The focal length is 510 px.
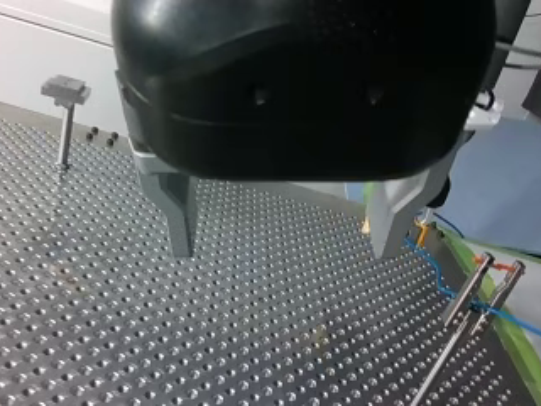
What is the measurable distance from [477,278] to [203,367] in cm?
22.0

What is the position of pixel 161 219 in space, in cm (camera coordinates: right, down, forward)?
(-12.8, 1.9, 59.8)

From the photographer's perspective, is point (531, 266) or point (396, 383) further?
point (531, 266)

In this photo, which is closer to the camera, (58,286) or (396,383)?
(58,286)

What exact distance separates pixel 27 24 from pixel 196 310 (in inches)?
37.37

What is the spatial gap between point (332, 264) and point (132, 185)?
272 millimetres

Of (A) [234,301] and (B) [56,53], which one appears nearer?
(A) [234,301]

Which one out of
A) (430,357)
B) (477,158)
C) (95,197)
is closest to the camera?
(430,357)

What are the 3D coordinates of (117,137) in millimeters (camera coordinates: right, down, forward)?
(-232, -99, 773)

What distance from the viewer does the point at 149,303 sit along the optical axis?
1.503 feet

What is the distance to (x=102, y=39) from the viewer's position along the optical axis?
1.161 metres

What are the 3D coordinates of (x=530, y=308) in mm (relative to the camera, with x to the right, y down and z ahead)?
(348, 142, 704)

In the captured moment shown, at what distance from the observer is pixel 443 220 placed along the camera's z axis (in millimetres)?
899

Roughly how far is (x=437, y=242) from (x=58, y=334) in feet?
1.923

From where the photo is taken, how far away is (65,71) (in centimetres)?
117.4

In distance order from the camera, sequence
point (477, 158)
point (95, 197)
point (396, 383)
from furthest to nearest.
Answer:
point (477, 158) > point (95, 197) > point (396, 383)

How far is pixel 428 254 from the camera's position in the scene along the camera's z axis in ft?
2.454

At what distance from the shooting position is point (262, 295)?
0.526 m

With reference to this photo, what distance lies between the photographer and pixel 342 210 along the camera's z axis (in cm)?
79.7

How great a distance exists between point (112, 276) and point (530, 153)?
0.998 meters

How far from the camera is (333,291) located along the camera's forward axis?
1.888ft

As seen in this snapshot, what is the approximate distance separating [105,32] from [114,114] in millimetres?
181

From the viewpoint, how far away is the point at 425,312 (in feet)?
1.970
